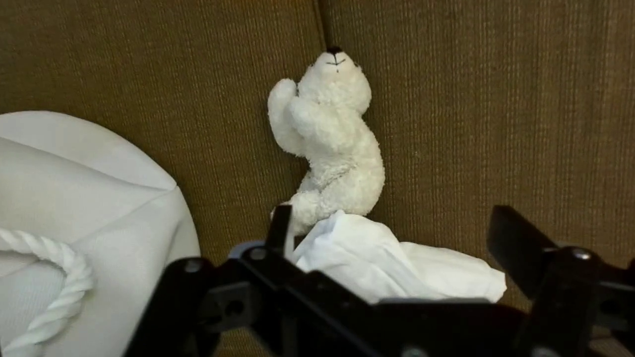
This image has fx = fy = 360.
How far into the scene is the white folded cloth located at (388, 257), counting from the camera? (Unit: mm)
The depth is 338 millimetres.

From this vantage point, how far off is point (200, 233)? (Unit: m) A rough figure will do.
About 0.42 metres.

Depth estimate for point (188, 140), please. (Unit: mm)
Approximately 402 millimetres.

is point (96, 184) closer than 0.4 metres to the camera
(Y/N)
Y

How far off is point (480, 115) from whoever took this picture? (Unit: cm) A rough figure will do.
35 centimetres, roughly.

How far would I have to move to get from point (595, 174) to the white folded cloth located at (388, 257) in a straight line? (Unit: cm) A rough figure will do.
Approximately 21 centimetres.

